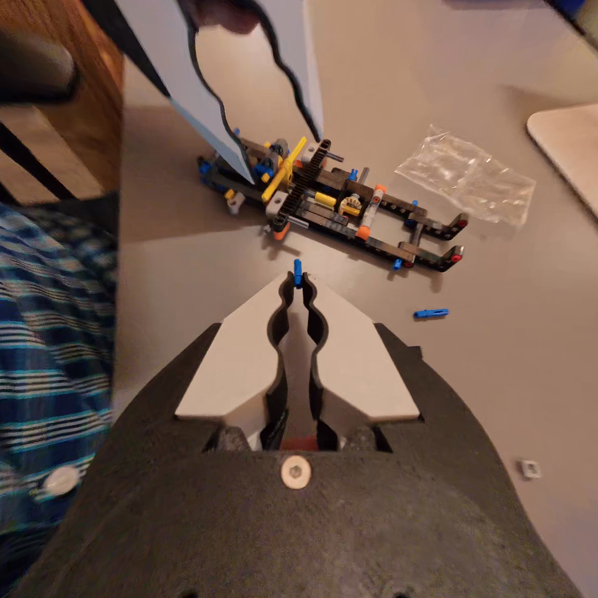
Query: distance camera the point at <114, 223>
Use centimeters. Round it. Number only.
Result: 26
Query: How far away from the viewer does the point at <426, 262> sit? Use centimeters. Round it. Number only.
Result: 19
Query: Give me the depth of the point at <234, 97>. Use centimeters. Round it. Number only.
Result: 25
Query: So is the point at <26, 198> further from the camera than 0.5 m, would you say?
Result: yes
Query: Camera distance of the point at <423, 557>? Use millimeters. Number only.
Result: 40
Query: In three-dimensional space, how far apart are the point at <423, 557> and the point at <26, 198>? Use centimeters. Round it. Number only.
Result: 154
